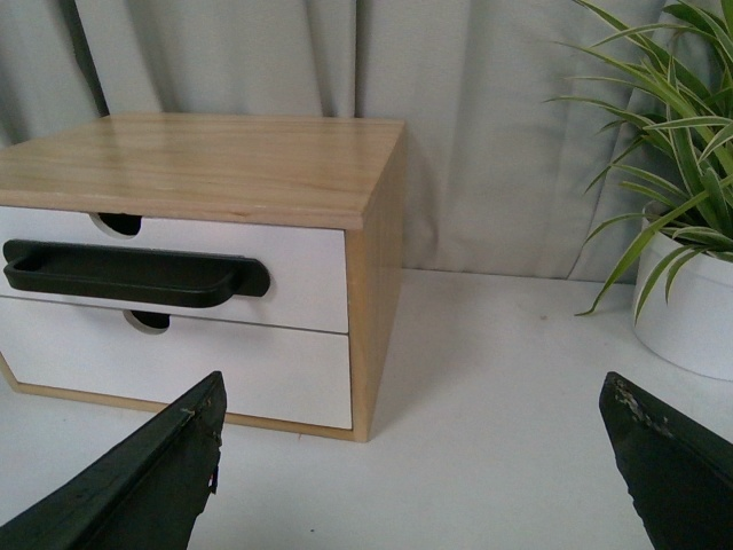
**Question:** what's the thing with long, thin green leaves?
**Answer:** a potted plant

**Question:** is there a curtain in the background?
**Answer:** yes, a pale grey one

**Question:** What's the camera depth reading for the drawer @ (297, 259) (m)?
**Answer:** Depth: 0.30m.

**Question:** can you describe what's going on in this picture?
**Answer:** a small wooden cabinet with two white drawers sits on a white surface, with a black handle across the upper drawer. a leafy green plant in a white pot is on the right, and pale curtains hang behind. two dark gripper fingers poke in from the bottom corners.

